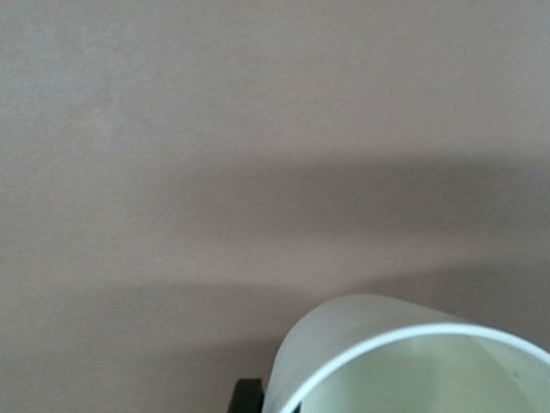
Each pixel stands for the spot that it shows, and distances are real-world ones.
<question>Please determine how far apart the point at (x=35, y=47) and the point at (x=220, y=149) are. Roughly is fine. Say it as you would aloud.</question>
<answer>seventy-four millimetres</answer>
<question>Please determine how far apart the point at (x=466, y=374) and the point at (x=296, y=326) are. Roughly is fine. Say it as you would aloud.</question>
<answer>sixty-one millimetres</answer>
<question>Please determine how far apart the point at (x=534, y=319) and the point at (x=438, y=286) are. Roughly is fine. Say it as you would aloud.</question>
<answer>forty-three millimetres</answer>
